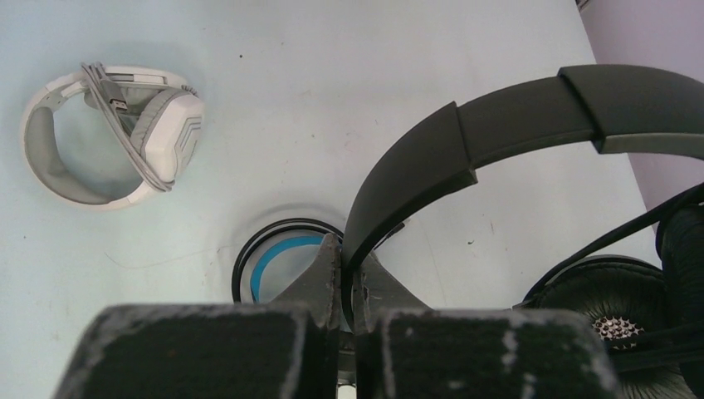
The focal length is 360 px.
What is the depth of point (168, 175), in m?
0.436
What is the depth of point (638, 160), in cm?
68.2
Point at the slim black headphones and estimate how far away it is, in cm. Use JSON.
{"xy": [624, 107], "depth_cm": 7.2}
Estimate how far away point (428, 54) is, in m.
0.619
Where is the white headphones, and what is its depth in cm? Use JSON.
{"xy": [140, 91], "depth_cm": 41.6}
